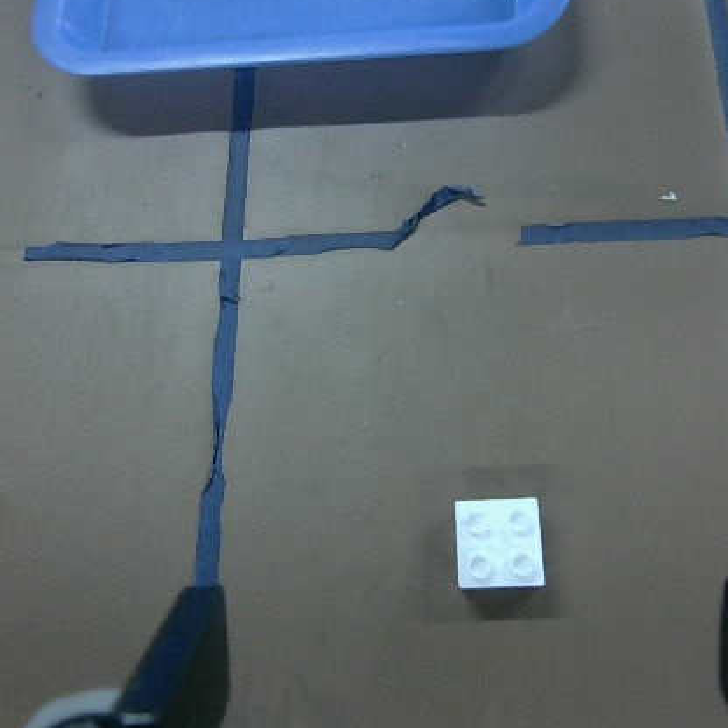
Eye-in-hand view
If the camera had to dodge the white block at pixel (x=497, y=529), which way should it dodge, right or left? left
A hand reaching in from which edge of the photo is less likely to knock the white block at pixel (x=497, y=529), right or left? left
